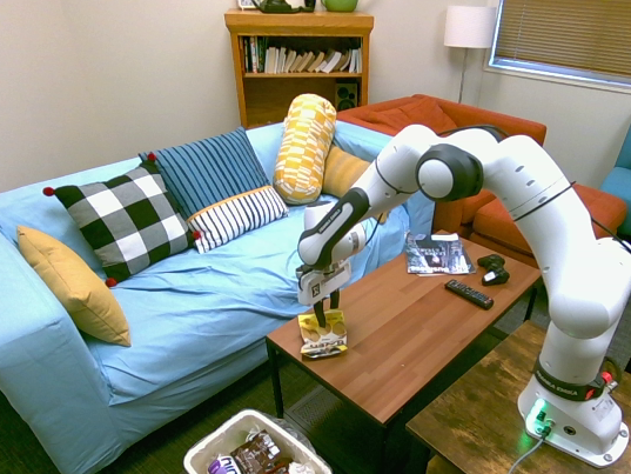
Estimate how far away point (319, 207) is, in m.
1.160
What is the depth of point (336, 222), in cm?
101.5
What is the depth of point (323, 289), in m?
1.256
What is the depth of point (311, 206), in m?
1.169
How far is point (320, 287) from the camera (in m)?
1.241
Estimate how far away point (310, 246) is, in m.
1.070
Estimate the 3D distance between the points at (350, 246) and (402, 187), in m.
0.234
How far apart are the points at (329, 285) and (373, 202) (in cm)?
36.7
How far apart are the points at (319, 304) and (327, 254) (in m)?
0.236
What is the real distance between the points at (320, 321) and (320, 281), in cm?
12.7
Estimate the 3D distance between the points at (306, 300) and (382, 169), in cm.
42.4
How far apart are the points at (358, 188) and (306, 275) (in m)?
0.324
